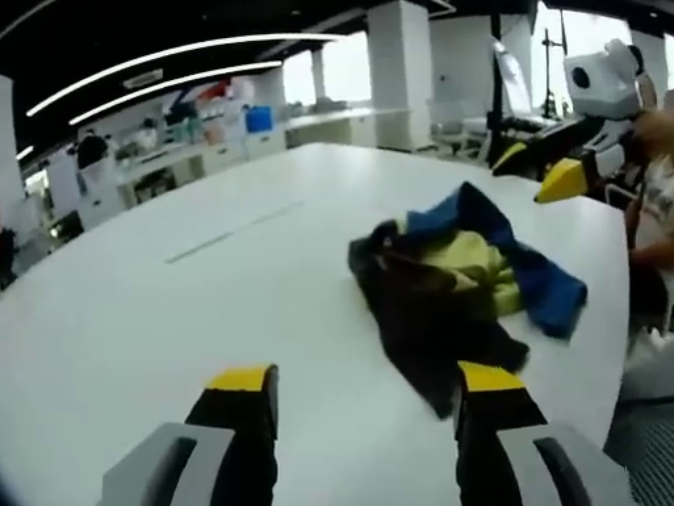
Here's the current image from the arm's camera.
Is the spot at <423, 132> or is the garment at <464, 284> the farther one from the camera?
the spot at <423, 132>
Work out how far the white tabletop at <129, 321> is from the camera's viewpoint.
29.4 cm
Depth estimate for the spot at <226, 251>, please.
42.2 cm
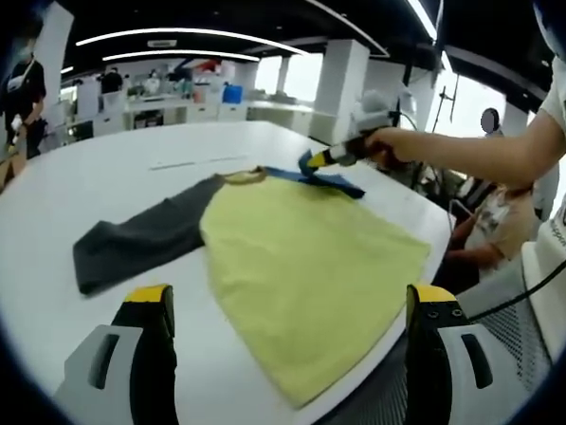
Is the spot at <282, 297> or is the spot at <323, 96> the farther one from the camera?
the spot at <323, 96>
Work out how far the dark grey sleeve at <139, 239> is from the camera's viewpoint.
22.7 cm
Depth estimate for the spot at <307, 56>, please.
440.1 cm
